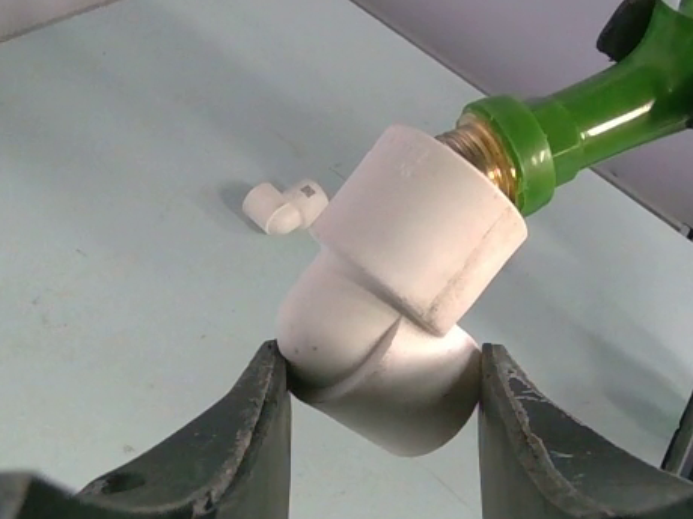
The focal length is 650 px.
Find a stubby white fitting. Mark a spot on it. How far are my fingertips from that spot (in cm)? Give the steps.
Where the fingertips would meet: at (397, 355), depth ≈ 14.9 cm
Stubby white fitting: at (419, 230), depth ≈ 12.2 cm
Ahead = object depth - fingertip depth = 12.2 - 14.9 = -2.7 cm
Right of the fingertips ≈ 0.5 cm
Down from the fingertips ≈ -2.7 cm
Distance = sqrt(ahead^2 + right^2 + down^2) = sqrt((-2.7)^2 + 0.5^2 + (-2.7)^2) = 3.9 cm
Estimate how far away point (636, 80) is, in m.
0.14
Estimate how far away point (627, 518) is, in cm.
4.5
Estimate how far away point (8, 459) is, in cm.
40.1
